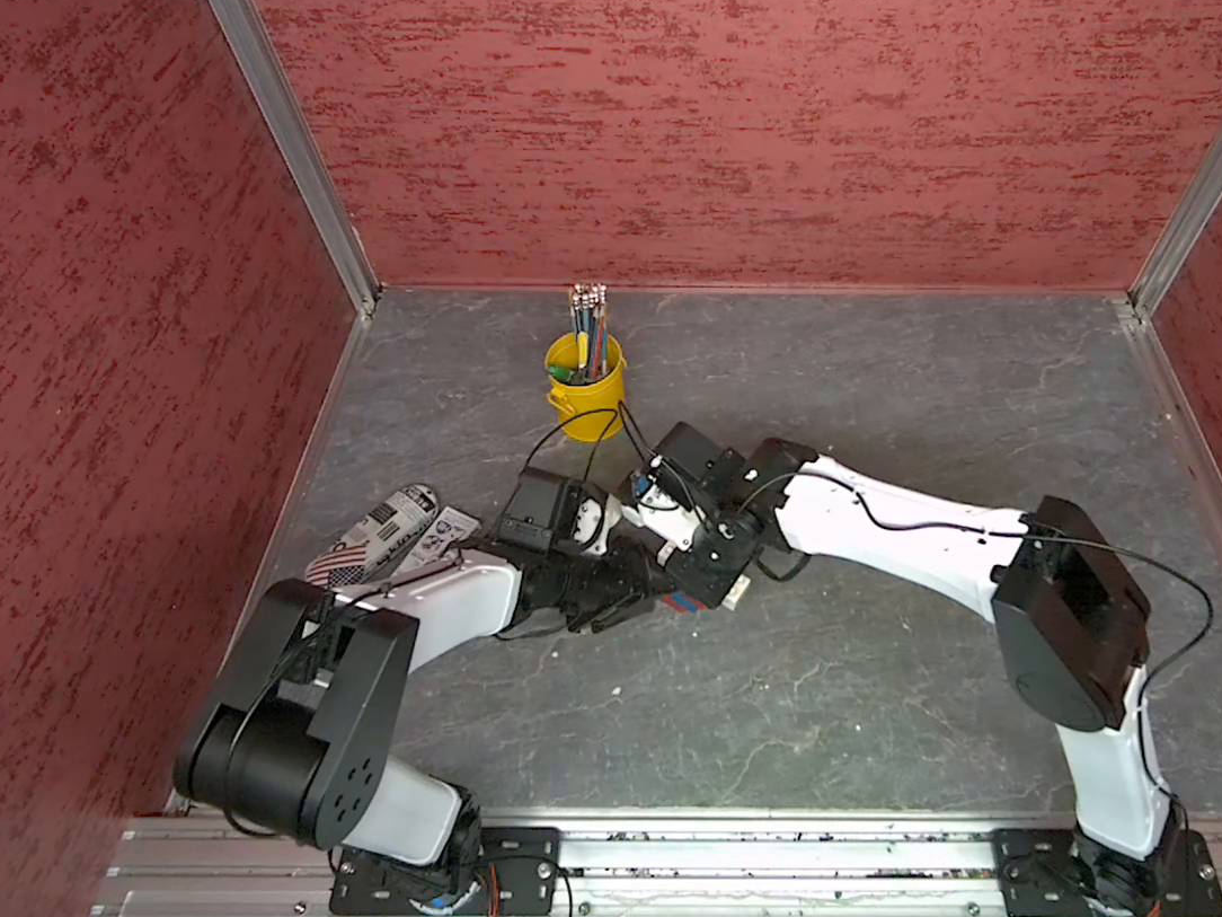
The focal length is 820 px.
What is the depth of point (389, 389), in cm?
112.3
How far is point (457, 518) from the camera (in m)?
0.978
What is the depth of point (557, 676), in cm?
87.5
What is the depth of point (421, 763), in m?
0.814
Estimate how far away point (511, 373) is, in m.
1.142
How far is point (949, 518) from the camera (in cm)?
55.3
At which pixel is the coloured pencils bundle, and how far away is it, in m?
(591, 318), 0.975 m
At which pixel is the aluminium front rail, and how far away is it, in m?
(627, 878), 0.766 m
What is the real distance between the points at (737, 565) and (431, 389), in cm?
56.9
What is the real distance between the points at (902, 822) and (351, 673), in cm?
56.7
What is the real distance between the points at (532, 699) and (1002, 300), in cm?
85.6
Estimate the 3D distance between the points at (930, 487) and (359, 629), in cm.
73.7
